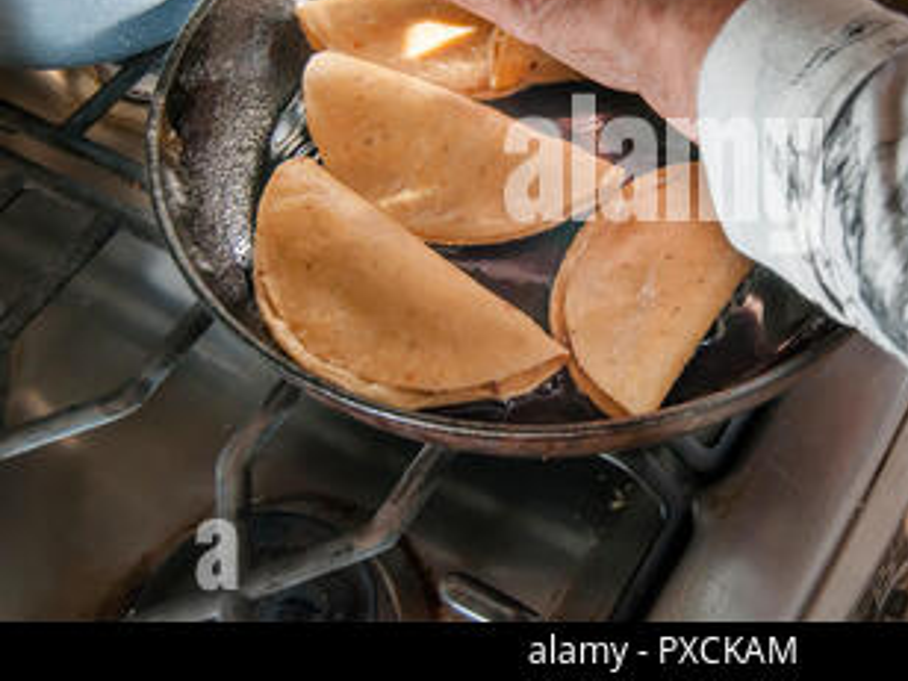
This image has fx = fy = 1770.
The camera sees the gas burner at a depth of 67.2 centimeters.
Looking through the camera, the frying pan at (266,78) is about 79.1 centimeters away.
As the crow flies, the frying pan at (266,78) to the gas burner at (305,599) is 24.2 centimeters.
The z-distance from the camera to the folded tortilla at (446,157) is 78.3 centimeters.
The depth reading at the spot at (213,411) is 72.6 centimeters.
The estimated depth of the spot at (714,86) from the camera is 63.6 centimeters.
